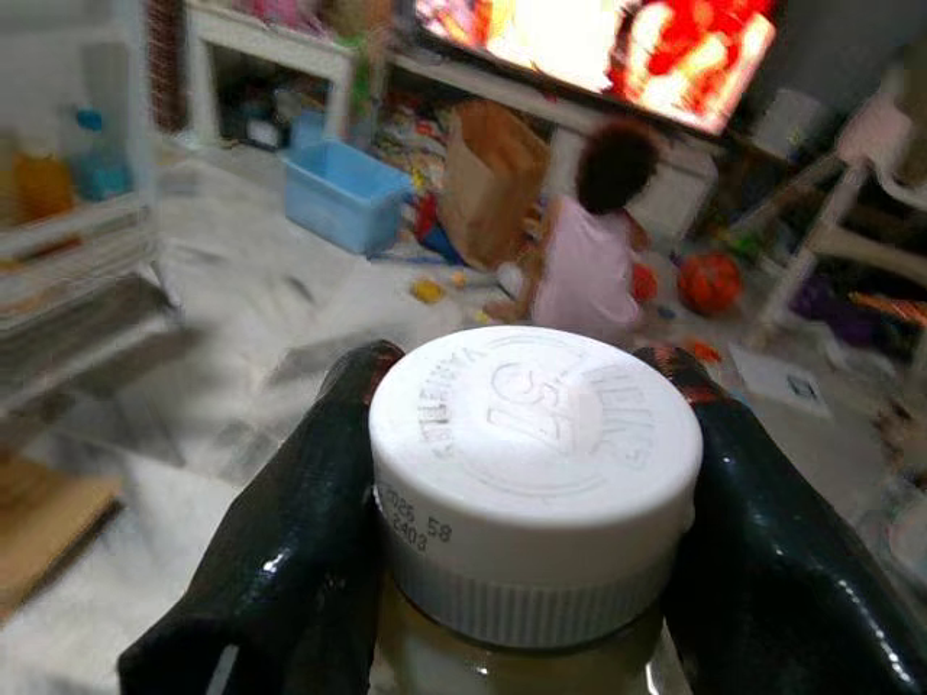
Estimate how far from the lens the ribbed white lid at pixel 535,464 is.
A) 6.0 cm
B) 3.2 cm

A

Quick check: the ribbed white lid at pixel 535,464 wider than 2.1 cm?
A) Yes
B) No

A

